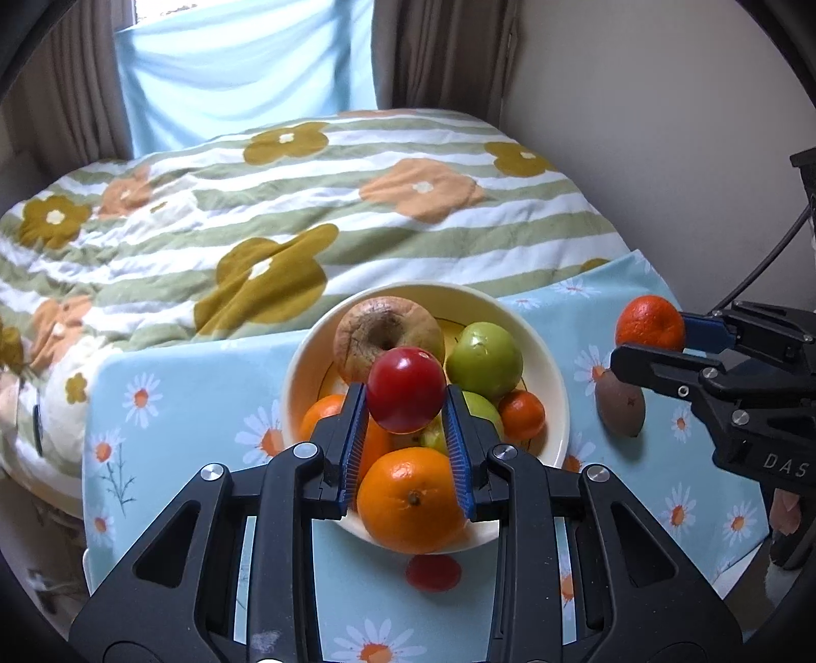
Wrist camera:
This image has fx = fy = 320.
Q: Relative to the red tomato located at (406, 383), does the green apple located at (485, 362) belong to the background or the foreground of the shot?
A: the background
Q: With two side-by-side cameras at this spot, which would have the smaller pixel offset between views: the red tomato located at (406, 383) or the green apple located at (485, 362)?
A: the green apple
